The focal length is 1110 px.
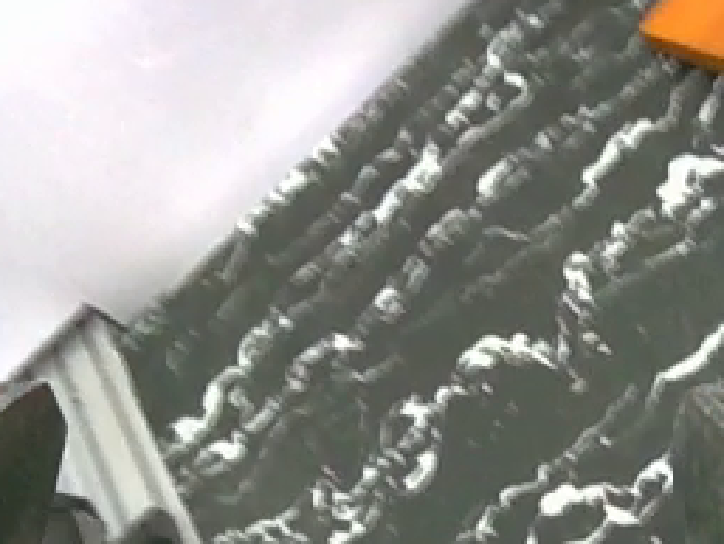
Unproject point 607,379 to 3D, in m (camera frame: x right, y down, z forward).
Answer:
(0.128, 0.056, 0.572)

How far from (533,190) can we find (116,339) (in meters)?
0.345

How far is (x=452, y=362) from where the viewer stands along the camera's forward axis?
0.638 metres

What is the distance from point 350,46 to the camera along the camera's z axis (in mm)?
817

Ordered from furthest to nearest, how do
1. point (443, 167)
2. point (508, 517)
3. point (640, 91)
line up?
point (443, 167)
point (640, 91)
point (508, 517)

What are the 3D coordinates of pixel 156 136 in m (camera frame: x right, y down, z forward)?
(-0.146, -0.097, 0.803)

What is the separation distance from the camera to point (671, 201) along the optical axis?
1.987ft

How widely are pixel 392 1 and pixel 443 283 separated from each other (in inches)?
9.80

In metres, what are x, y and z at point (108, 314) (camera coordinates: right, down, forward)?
(-0.194, 0.033, 0.863)

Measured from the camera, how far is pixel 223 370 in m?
0.745

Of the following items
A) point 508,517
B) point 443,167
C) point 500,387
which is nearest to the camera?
point 508,517

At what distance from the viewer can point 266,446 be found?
687 millimetres

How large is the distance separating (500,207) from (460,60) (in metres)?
0.143

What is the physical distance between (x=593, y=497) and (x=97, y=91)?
1.436ft

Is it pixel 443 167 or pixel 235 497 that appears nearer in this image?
pixel 235 497

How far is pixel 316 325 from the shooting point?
0.717m

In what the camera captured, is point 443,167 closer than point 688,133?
No

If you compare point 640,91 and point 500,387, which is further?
point 640,91

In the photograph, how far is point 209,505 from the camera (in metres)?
0.690

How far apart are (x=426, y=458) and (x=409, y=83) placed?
295 mm

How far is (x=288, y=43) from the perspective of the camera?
804 mm

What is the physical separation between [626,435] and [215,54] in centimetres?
40.8

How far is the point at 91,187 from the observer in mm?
805
